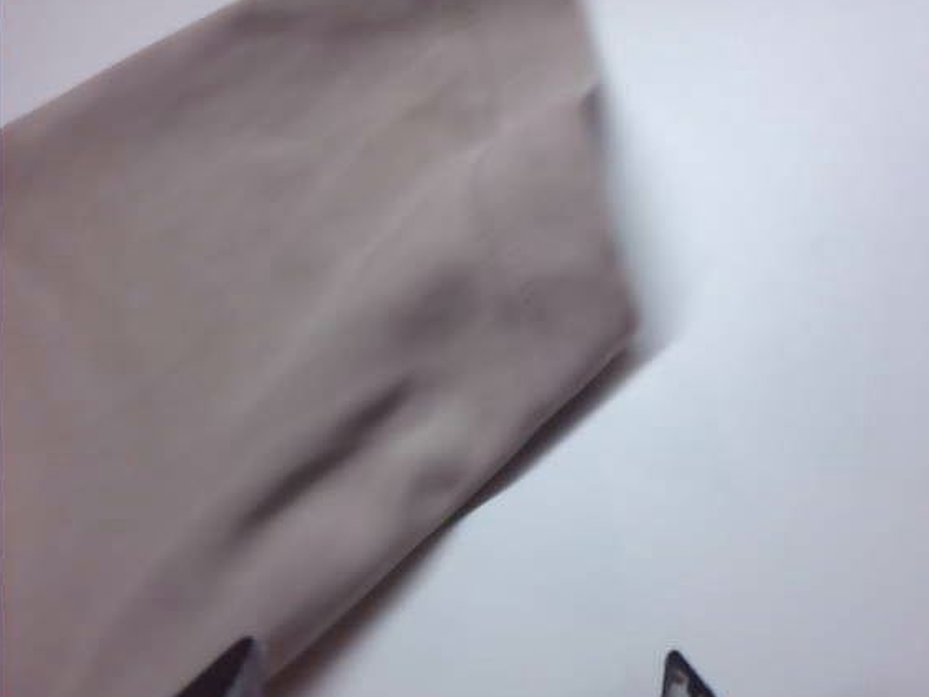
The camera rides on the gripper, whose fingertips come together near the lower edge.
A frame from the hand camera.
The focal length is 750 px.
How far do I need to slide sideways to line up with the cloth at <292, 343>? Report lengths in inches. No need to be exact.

Probably 2 inches left.

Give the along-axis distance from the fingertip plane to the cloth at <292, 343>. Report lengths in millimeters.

100 millimeters in the pointing direction.

